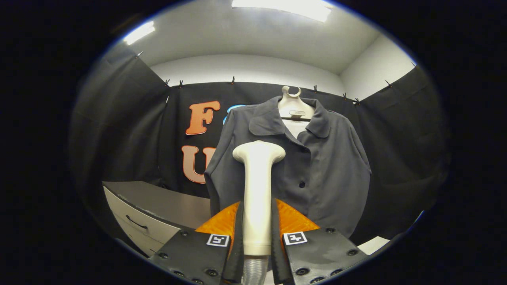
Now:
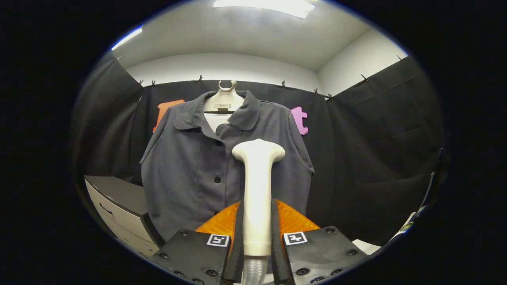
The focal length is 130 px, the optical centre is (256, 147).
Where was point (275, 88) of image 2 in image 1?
[308, 92]
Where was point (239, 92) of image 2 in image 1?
[304, 100]
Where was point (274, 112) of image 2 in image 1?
[338, 121]
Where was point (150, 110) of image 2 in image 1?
[180, 111]
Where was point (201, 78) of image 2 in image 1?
[234, 80]
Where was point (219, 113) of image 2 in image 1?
[293, 119]
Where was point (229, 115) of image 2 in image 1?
[306, 123]
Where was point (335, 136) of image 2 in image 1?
[364, 140]
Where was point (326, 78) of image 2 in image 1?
[350, 82]
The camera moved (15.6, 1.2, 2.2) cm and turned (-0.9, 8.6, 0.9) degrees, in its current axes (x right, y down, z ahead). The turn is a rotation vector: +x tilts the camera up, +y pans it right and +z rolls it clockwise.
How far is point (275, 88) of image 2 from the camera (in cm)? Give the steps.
Same point in image 1: (308, 92)
Lens distortion: too large to triangulate
Depth by eye ≈ 113.3 cm
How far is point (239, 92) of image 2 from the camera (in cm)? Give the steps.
Same point in image 1: (304, 100)
Lens distortion: too large to triangulate
Depth by eye ≈ 39.6 cm
